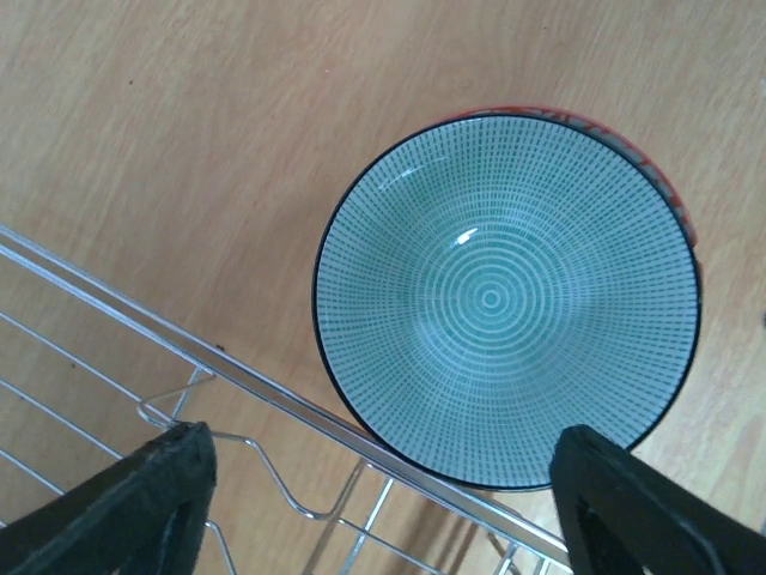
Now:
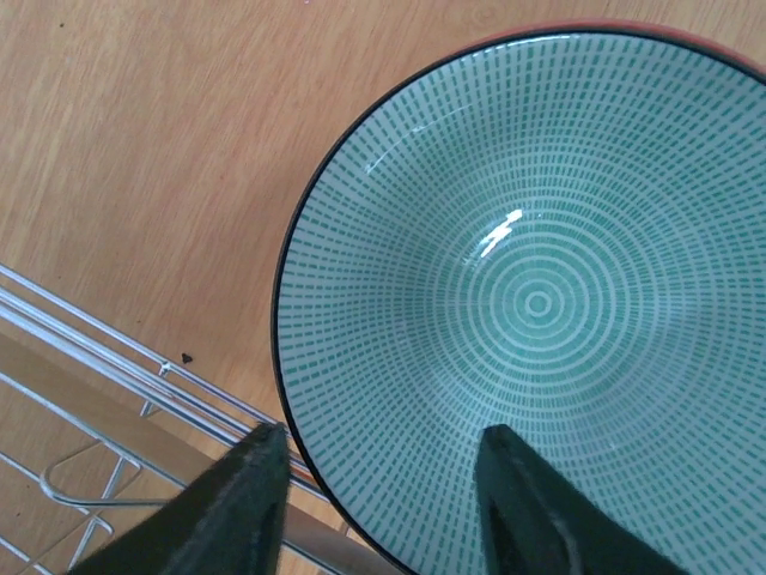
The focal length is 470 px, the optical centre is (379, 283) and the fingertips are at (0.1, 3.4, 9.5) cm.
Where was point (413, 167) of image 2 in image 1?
[405, 196]
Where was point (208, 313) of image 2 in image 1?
[239, 312]
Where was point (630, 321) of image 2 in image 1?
[554, 310]
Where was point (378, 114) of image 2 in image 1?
[387, 158]
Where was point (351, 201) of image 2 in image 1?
[365, 214]
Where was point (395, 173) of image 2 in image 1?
[394, 198]
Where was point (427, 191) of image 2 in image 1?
[414, 214]
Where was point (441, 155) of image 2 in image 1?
[424, 189]
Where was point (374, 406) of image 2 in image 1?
[377, 366]
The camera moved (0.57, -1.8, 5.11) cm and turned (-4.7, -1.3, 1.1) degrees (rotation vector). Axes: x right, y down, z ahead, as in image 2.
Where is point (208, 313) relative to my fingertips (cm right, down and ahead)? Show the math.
Match in image 1: (239, 312)
Lens distortion: small
With the camera's turn undone = (239, 312) rotated by (4.7, 1.3, -1.1) degrees = (251, 276)
Parallax in x = 251 - 208 = 43 px
Pixels from centre = 251 - 379 = -128 px
Depth = (focal length · move right - pixels from centre · move ahead) / parallax = (470 · 0.57 - (-128) · 5.11) / 43 = (267.9 - (-654.08)) / 43 = 921.98 / 43 = 21.4 cm
Right of the camera = (x - centre x) · depth / focal length = (208 - 379) · 21.4 / 470 = -7.8 cm
Down from the camera = (y - centre y) · depth / focal length = (313 - 283) · 21.4 / 470 = 1.4 cm
From the fingertips = (right, down, depth) - fingertips = (-7.8, 1.4, 21.4) - (0.1, 3.4, 9.5) = (-7.9, -2.0, 11.9) cm
Between the fingers? no
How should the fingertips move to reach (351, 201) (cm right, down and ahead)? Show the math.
Match in image 1: (365, 214)
Lens distortion: small
With the camera's turn undone = (365, 214) rotated by (4.7, 1.3, -1.1) degrees = (374, 174)
Parallax in y = 174 - 201 = -27 px
Pixels from centre = 174 - 283 = -109 px
Depth = (focal length · move down - pixels from centre · move ahead) / parallax = (470 · (-1.8) - (-109) · 5.11) / (-27) = (-846 - (-556.99)) / (-27) = -289.01 / (-27) = 10.7 cm
Right of the camera = (x - centre x) · depth / focal length = (351 - 379) · 10.7 / 470 = -0.6 cm
Down from the camera = (y - centre y) · depth / focal length = (201 - 283) · 10.7 / 470 = -1.9 cm
From the fingertips = (right, down, depth) - fingertips = (-0.6, -1.9, 10.7) - (0.1, 3.4, 9.5) = (-0.7, -5.3, 1.2) cm
Between the fingers? no
